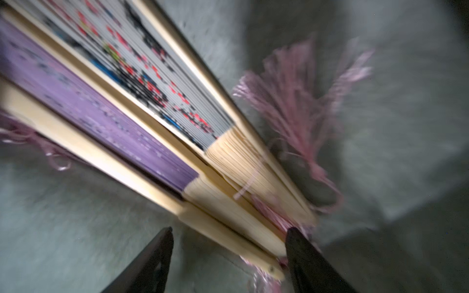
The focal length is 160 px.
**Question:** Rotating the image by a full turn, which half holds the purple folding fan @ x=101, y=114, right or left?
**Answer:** left

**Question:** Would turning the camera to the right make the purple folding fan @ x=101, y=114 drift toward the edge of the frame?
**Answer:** yes

